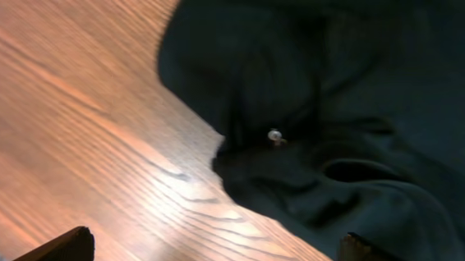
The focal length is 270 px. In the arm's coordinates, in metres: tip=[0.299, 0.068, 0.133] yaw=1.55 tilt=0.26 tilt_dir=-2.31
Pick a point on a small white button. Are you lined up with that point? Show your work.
Small white button: pixel (275, 135)
Going straight down, the gripper lands at: (248, 142)
Error right in the picture ≈ 0.023 m
Error up in the picture ≈ 0.007 m
Picture right, in the arm's axes = (cos(yaw), sin(yaw)) = (cos(1.55), sin(1.55)) = (0.021, 1.000)
Picture up, in the arm's axes = (-sin(yaw), cos(yaw)) = (-1.000, 0.021)
Move = error right × picture right + error up × picture up = 0.023 × (0.021, 1.000) + 0.007 × (-1.000, 0.021) = (-0.007, 0.023) m
New position = tip + move = (0.299, 0.068) + (-0.007, 0.023) = (0.292, 0.091) m
Distance to move = √((-0.007)² + 0.023²) = 0.024 m
Lined up (within 0.02 m)? 0.024 ≥ 0.02, so no
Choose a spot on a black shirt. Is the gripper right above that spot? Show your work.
Black shirt: pixel (348, 107)
Going straight down, the gripper lands at: (248, 142)
Error right in the picture ≈ 0.076 m
Error up in the picture ≈ 0.034 m
Picture right, in the arm's axes = (cos(yaw), sin(yaw)) = (cos(1.55), sin(1.55)) = (0.021, 1.000)
Picture up, in the arm's axes = (-sin(yaw), cos(yaw)) = (-1.000, 0.021)
Move = error right × picture right + error up × picture up = 0.076 × (0.021, 1.000) + 0.034 × (-1.000, 0.021) = (-0.032, 0.077) m
New position = tip + move = (0.299, 0.068) + (-0.032, 0.077) = (0.267, 0.145) m
Distance to move = √((-0.032)² + 0.077²) = 0.083 m
Lined up (within 0.02 m)? 0.083 ≥ 0.02, so no
